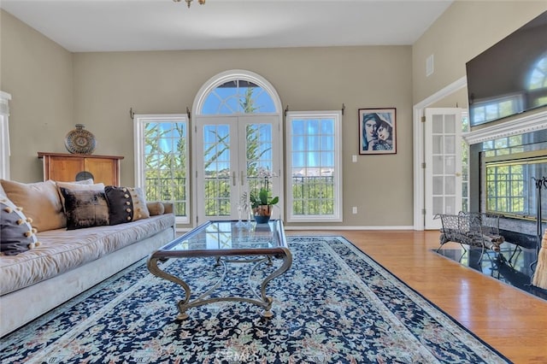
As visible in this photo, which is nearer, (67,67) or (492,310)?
(492,310)

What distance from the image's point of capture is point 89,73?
15.1 ft

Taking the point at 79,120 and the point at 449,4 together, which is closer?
the point at 449,4

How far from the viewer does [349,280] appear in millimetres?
2238

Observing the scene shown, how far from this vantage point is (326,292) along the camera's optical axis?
2.00 m

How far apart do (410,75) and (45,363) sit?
212 inches

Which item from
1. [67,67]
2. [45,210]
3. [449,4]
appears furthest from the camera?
[67,67]

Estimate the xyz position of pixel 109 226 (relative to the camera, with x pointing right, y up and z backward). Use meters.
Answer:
(-1.56, -0.42, -2.54)

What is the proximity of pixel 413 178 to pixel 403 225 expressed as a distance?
0.81 meters

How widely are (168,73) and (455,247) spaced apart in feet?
16.6

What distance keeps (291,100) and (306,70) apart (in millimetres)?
571

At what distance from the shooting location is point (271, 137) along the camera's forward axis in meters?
4.55

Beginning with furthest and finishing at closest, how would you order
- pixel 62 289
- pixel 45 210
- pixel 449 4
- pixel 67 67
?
1. pixel 67 67
2. pixel 449 4
3. pixel 45 210
4. pixel 62 289

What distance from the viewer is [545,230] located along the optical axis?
223 centimetres

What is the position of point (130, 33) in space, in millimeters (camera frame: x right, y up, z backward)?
(-2168, 2246, -4035)

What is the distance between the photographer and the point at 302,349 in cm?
134

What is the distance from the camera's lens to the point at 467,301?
188cm

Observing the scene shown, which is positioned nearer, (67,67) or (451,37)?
(451,37)

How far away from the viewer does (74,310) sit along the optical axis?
1774 millimetres

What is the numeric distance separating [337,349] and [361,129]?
3808 millimetres

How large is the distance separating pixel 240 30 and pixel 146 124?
2251 mm

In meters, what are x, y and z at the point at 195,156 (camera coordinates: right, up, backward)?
(-1.34, 0.43, -4.57)

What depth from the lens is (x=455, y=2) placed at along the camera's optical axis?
11.0ft
